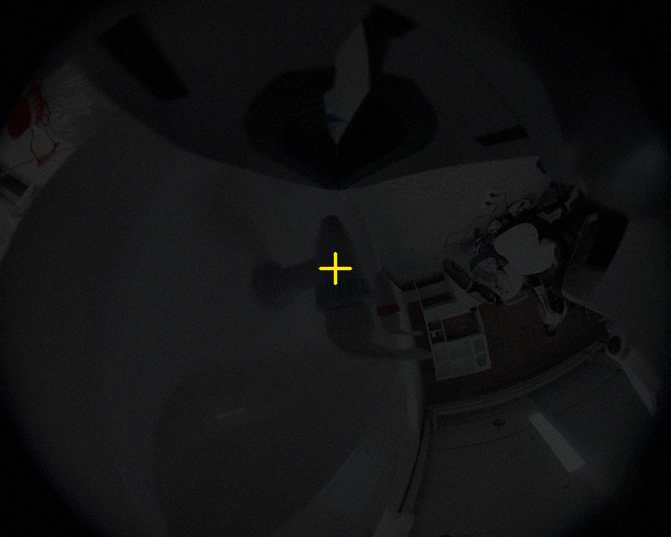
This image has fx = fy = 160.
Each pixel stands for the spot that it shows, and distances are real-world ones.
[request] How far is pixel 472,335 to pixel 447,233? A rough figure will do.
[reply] Approximately 2.2 m.
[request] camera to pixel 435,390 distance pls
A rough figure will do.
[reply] Approximately 2.2 m.
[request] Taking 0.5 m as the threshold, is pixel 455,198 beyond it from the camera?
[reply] Yes.
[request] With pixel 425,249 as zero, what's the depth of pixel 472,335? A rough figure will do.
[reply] Approximately 0.5 m.
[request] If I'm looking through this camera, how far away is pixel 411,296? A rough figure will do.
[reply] Approximately 3.0 m.
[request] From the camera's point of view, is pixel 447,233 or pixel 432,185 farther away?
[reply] Pixel 447,233.
